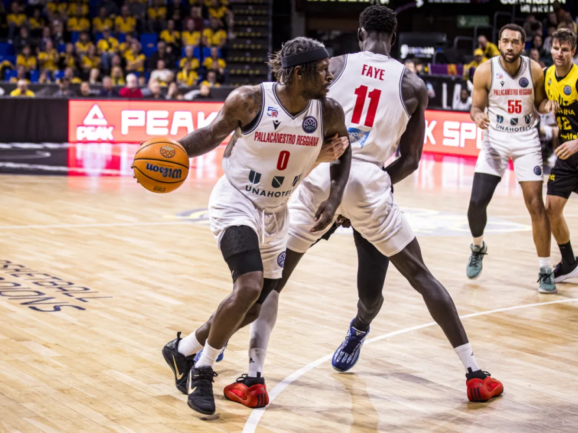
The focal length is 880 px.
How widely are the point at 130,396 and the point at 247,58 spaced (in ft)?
66.4

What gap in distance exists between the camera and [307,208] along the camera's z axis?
4.87 meters

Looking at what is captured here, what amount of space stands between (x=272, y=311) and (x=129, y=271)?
311 centimetres

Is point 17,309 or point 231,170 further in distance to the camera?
point 17,309

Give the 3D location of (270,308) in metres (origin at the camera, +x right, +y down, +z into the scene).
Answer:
(-0.10, 0.49, 4.74)

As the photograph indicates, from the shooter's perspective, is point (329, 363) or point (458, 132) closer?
point (329, 363)

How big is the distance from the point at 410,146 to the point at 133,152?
40.2 feet

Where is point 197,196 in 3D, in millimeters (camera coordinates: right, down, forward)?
(-1254, -276, 12000)

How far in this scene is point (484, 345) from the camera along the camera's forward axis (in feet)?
18.7

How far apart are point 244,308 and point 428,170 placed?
11.4 metres

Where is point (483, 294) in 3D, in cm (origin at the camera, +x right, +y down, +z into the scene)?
(158, 63, 715)

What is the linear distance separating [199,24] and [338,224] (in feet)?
63.6

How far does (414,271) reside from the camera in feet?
15.5

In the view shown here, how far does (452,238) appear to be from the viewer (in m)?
9.44

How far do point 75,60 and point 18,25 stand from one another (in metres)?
2.33

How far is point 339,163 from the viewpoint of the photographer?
15.0 feet

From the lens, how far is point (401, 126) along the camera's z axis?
15.8 ft

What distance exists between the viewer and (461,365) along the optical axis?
5.27 meters

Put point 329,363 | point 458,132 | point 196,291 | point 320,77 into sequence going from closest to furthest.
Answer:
1. point 320,77
2. point 329,363
3. point 196,291
4. point 458,132

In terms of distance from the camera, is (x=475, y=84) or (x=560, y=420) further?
(x=475, y=84)

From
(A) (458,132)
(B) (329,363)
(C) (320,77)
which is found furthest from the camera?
(A) (458,132)

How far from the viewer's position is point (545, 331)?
608 centimetres

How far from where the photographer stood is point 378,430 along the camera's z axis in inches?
166
